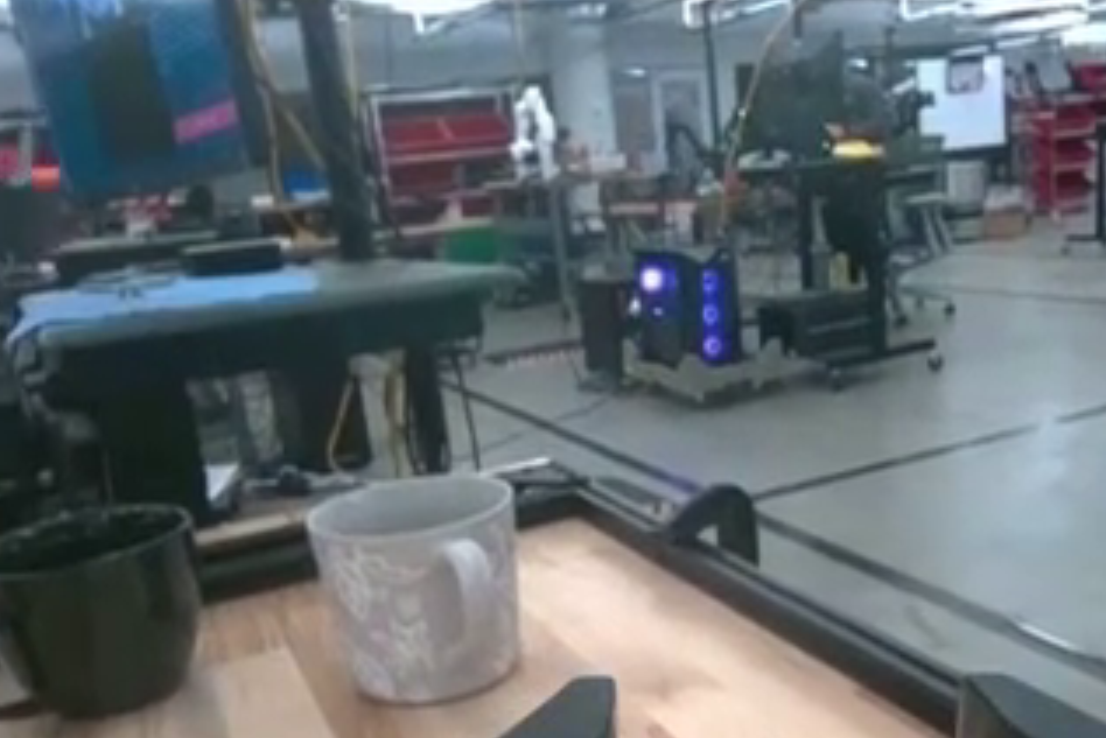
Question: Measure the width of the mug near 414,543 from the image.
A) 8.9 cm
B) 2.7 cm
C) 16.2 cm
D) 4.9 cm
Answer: A) 8.9 cm

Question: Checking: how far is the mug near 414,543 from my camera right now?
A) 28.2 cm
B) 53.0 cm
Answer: B) 53.0 cm

